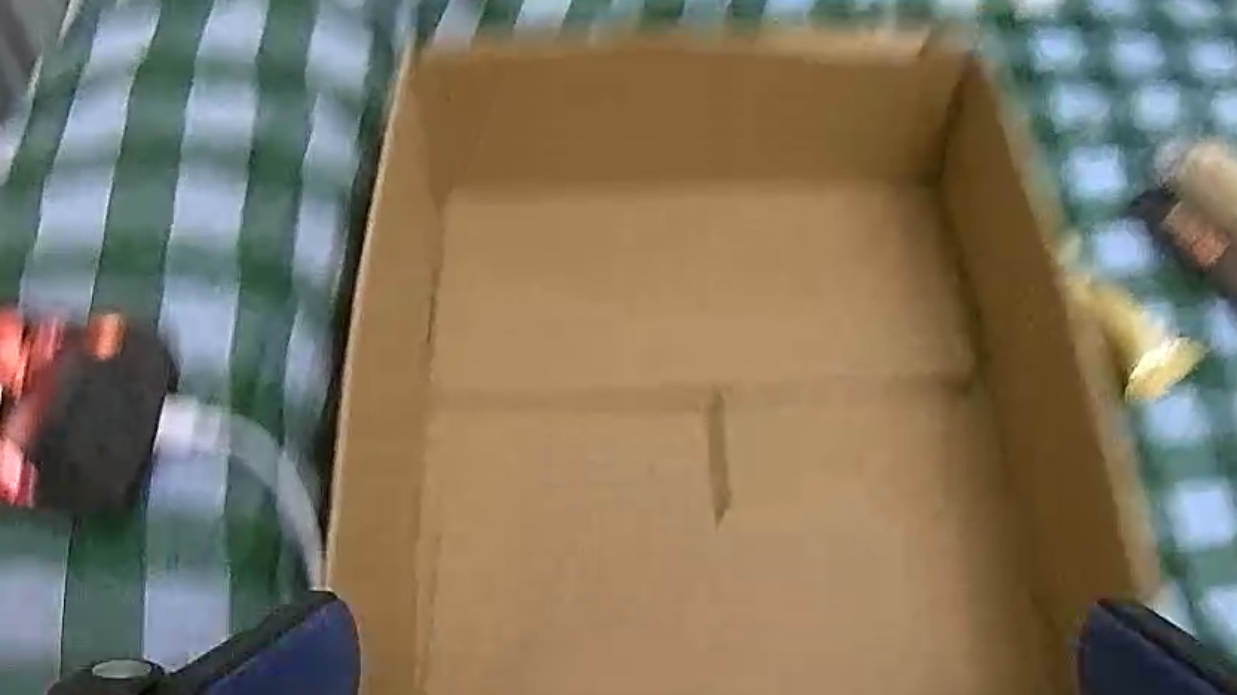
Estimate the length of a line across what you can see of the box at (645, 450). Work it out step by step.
Real size ≈ 28.5 cm
Opposite edges: (336, 460), (1115, 436)
Size in pixels = sqrt((1115 - 336)^2 + (460 - 436)^2) = 779 px
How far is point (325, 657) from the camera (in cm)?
12.5
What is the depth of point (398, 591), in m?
0.419
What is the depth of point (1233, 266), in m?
0.583
